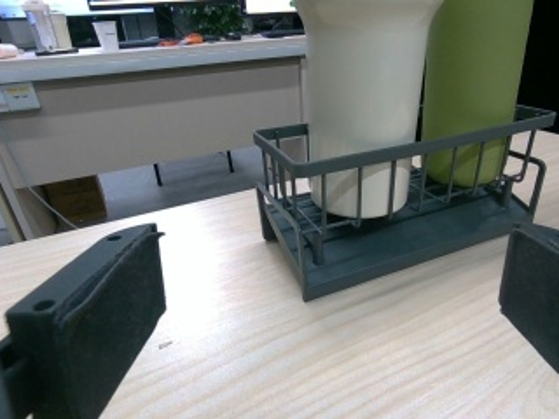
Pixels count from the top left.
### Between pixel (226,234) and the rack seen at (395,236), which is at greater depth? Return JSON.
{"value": "pixel (226,234)"}

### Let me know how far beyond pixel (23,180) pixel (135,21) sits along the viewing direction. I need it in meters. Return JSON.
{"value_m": 0.365}

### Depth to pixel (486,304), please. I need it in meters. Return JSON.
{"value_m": 0.256}

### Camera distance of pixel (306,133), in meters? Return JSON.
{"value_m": 0.319}

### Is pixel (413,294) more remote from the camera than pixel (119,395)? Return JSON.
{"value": true}

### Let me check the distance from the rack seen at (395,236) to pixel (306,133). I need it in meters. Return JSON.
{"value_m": 0.113}

